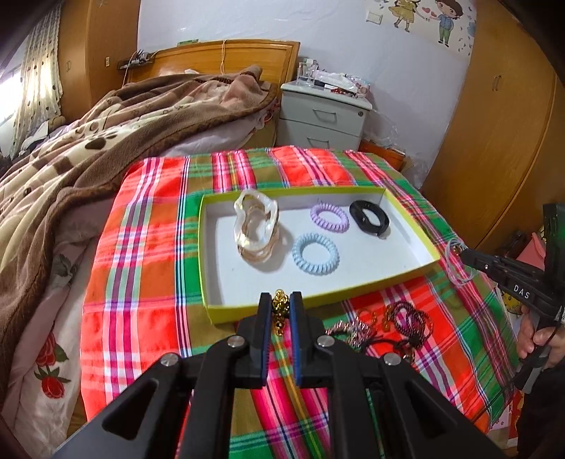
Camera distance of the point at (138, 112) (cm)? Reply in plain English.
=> The point at (138, 112) lies at roughly 68.1 centimeters from the camera.
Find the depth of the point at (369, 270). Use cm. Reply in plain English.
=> Looking through the camera, the point at (369, 270) is about 24.0 centimeters away.
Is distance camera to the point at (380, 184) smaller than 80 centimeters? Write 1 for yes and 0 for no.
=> 1
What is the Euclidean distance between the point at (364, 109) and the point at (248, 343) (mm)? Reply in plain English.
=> The point at (248, 343) lies at a distance from the point at (364, 109) of about 986 millimeters.
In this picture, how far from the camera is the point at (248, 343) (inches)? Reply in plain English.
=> From where the picture was taken, the point at (248, 343) is about 3.0 inches away.
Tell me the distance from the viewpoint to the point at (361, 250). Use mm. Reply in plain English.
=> The distance between the lens and the point at (361, 250) is 260 millimeters.
